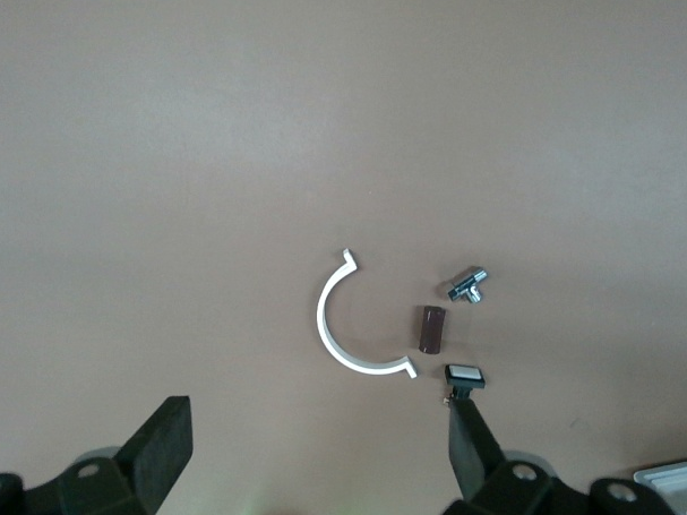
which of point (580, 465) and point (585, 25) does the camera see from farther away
Point (580, 465).

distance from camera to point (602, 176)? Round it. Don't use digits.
Fifty-seven centimetres.

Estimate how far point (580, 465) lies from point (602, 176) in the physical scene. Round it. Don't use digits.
Forty-two centimetres.

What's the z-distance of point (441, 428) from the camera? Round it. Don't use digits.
Sixty-four centimetres.

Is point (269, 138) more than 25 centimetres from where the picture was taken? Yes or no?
Yes.

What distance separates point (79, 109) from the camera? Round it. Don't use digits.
Sixty centimetres.

